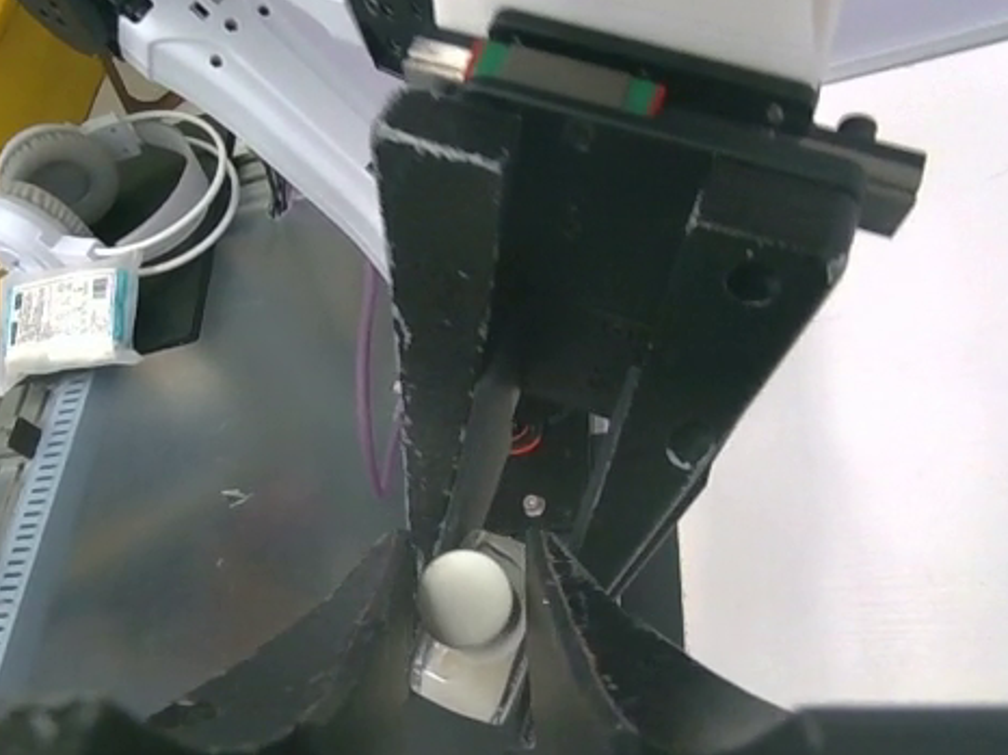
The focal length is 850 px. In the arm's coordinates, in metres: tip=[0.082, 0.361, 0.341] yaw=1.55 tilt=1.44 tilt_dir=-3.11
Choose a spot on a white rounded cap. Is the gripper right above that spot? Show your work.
White rounded cap: at (466, 604)
Spot straight below the gripper: (468, 554)
Offset right in the image ~ 0.001 m
Offset up in the image ~ -0.011 m
Image right, in the arm's axes = (cos(yaw), sin(yaw)) = (cos(1.55), sin(1.55)) = (0.021, 1.000)
Image up, in the arm's axes = (-sin(yaw), cos(yaw)) = (-1.000, 0.021)
Move = offset right * image right + offset up * image up = 0.001 * (0.021, 1.000) + (-0.011) * (-1.000, 0.021) = (0.011, 0.001) m
Target = tip + move = (0.082, 0.361) + (0.011, 0.001) = (0.093, 0.362) m
Distance to move = sqrt(0.011**2 + 0.001**2) = 0.011 m
Lined up (within 0.02 m)? 0.011 < 0.02, so yes
